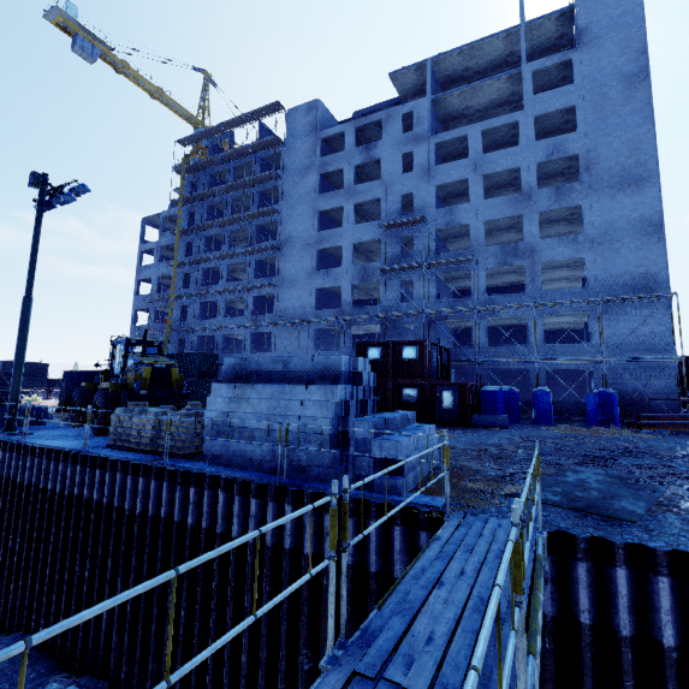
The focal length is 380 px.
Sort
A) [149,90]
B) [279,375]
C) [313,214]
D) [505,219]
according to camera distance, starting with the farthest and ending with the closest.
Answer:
[149,90] → [313,214] → [505,219] → [279,375]

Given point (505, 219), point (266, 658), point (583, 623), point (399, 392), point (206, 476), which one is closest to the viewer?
point (583, 623)

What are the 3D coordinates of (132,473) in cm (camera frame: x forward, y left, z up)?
(1113, 592, -360)

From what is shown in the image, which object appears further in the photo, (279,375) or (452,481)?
(279,375)

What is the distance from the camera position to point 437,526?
23.2 ft

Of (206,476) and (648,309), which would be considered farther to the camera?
(648,309)

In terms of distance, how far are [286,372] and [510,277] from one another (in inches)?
1156

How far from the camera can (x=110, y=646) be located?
10.9 meters

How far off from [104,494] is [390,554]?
359 inches

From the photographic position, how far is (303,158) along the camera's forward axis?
40.3m

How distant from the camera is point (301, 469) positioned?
9.26m

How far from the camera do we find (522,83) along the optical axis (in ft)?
105

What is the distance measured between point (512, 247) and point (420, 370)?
44.9ft

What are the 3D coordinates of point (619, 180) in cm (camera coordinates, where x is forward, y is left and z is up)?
(2625, -1952, 1160)

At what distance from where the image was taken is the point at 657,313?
24522mm

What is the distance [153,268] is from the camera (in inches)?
1982

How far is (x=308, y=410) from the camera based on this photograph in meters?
9.33

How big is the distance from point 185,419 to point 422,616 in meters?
9.97

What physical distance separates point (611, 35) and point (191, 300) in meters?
46.0

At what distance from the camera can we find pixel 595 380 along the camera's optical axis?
84.8 ft

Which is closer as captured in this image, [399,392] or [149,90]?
[399,392]

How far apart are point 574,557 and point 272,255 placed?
3894cm

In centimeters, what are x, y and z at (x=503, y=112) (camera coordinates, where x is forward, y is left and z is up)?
(3535, -1506, 2201)
